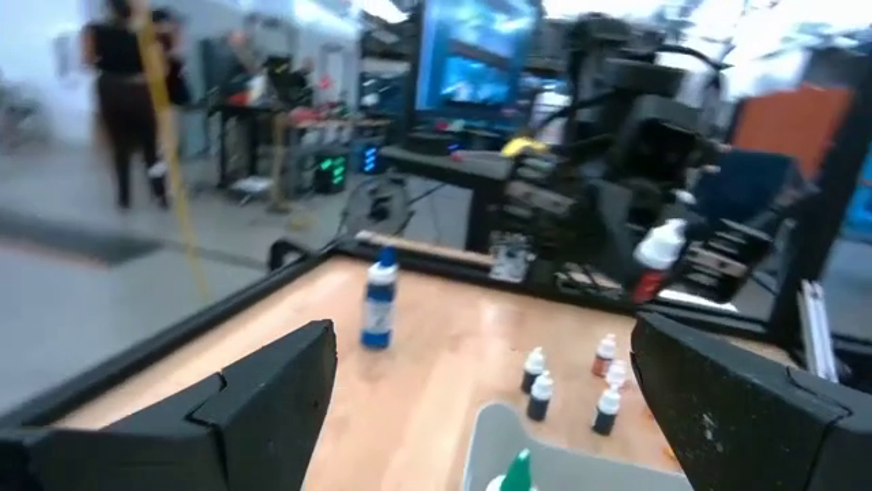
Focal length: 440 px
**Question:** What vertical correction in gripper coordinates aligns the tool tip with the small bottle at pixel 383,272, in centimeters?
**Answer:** down: 12.4 centimeters

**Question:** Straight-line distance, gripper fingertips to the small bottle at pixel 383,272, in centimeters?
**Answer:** about 35.9 centimeters

